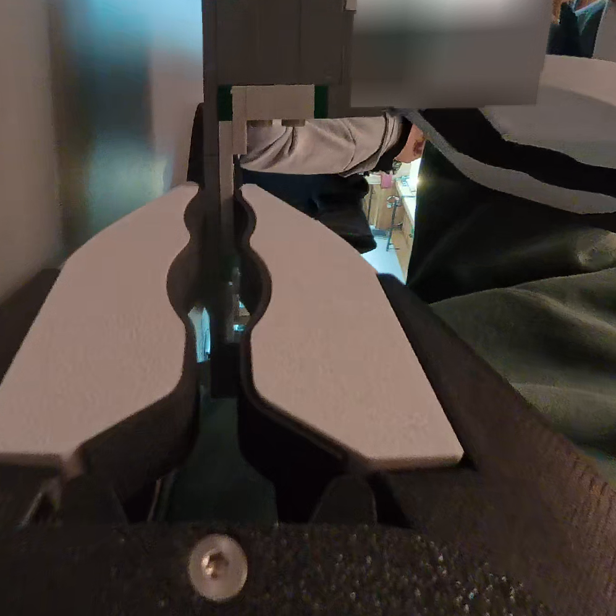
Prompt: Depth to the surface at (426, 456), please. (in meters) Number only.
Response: 0.071

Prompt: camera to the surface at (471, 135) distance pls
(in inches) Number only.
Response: 5.7

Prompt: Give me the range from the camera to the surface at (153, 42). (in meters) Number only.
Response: 0.191

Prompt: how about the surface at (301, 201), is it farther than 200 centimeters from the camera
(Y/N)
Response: N

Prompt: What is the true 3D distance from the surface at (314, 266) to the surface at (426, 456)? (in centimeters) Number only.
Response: 4.0

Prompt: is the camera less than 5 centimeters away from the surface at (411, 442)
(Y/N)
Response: N

